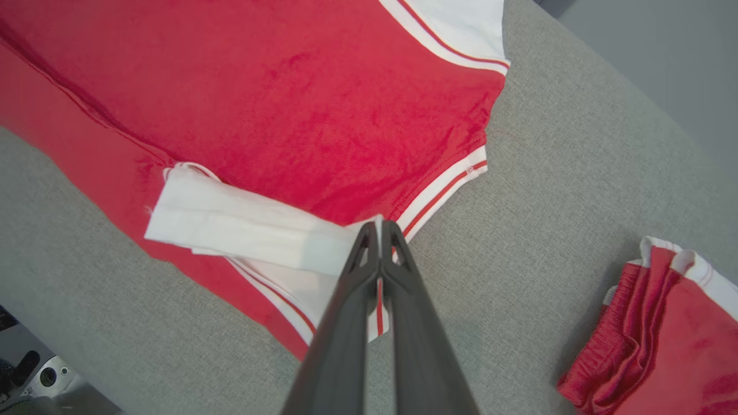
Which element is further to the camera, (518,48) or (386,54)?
(518,48)

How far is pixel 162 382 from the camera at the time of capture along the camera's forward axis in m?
0.201

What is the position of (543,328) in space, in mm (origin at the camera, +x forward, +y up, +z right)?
(213, -93, 134)

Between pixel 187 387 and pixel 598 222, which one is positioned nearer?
pixel 187 387

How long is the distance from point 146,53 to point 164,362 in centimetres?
22.4

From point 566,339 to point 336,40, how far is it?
0.940 feet

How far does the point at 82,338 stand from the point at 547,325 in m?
0.352

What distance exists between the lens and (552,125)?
0.233 m

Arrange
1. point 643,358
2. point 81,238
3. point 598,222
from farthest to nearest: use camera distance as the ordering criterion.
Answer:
1. point 598,222
2. point 81,238
3. point 643,358

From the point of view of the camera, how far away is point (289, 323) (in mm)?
189

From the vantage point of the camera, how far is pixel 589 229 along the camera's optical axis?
0.225 m

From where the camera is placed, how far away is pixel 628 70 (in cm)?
50.1

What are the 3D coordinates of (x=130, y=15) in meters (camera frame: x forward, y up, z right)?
(0.200, 0.142, -0.177)

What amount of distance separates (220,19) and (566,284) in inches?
12.95

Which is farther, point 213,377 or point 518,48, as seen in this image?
point 518,48

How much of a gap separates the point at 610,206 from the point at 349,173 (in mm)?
219

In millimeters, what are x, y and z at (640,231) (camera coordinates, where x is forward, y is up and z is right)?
(232, -21, 231)

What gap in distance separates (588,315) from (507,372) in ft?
0.262

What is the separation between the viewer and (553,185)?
226 millimetres

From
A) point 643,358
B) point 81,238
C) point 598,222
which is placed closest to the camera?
point 643,358

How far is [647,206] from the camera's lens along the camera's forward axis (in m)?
0.237

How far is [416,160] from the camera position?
0.208 metres

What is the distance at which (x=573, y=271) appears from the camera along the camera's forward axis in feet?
0.720
